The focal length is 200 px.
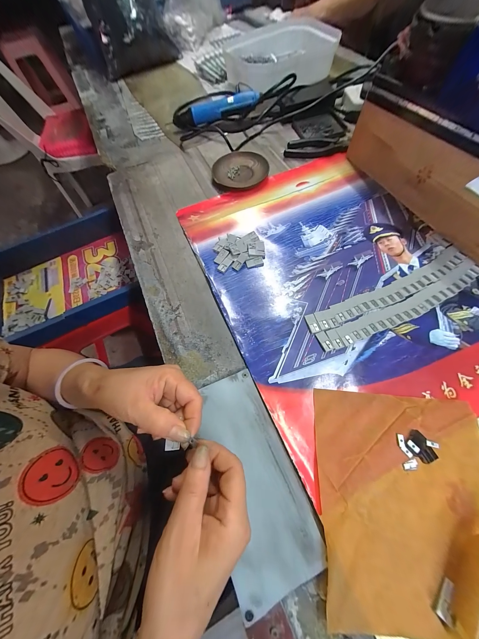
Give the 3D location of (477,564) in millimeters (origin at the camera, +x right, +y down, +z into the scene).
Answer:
(205, 211, 176)

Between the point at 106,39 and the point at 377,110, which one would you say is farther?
the point at 106,39

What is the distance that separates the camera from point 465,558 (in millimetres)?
183

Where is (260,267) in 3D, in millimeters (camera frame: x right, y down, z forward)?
(35, -87, 339)

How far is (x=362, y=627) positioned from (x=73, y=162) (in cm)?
158.2

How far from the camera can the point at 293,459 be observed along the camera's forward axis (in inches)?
8.94

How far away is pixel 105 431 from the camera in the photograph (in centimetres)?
28.8

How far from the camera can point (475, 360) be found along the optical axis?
261 mm

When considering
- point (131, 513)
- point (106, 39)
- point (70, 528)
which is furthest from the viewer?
point (106, 39)

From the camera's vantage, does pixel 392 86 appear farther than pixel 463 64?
Yes

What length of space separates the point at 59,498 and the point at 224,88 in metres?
0.94

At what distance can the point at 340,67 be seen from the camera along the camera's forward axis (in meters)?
0.59

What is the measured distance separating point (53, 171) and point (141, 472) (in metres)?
1.45

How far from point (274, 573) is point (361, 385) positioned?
206 millimetres

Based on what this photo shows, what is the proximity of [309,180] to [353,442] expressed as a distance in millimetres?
461

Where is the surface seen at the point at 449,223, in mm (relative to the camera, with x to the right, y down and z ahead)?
(344, -157, 333)

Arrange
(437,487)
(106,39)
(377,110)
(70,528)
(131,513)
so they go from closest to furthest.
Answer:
(70,528) → (437,487) → (131,513) → (377,110) → (106,39)

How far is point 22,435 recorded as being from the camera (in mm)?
197

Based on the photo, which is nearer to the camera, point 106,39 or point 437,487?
point 437,487

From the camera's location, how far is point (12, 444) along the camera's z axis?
0.19 m

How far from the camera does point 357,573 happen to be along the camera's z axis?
0.19 m

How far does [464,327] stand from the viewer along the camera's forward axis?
0.915 feet

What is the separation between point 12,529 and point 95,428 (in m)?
0.13
